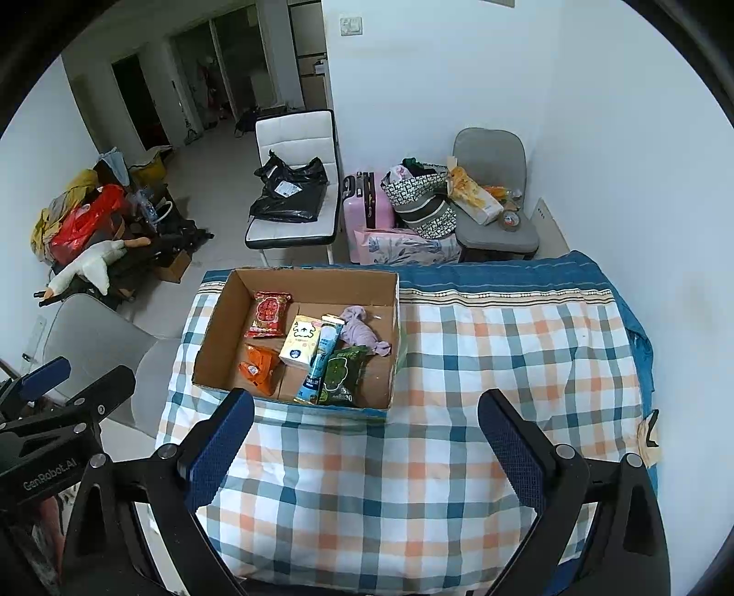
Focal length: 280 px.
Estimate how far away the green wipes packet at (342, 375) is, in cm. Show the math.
True size ≈ 5.9 cm
Endpoints: (326, 371), (359, 380)
Apparent size = √((359 − 326)² + (380 − 371)²) = 34 px
Distance from the camera = focal length × true size / apparent size = 280 × 5.9 / 34 = 48.6 cm
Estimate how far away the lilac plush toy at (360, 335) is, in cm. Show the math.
True size ≈ 9.5 cm
Endpoints: (343, 311), (373, 353)
Apparent size = √((373 − 343)² + (353 − 311)²) = 52 px
Distance from the camera = focal length × true size / apparent size = 280 × 9.5 / 52 = 51.2 cm
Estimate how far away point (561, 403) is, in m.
0.450
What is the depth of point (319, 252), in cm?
168.1
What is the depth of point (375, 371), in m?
0.510
